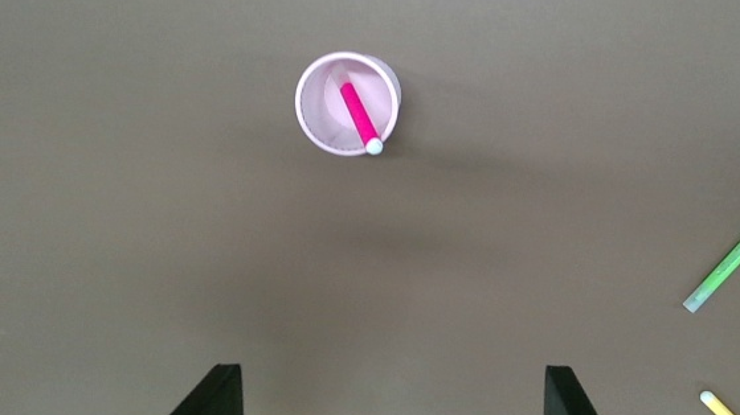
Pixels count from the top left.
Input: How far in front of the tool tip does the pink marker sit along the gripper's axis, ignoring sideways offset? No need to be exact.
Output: 29 centimetres
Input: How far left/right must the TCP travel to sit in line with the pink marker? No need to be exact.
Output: 4 centimetres to the left
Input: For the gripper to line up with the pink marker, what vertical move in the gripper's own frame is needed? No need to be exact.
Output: 8 centimetres up
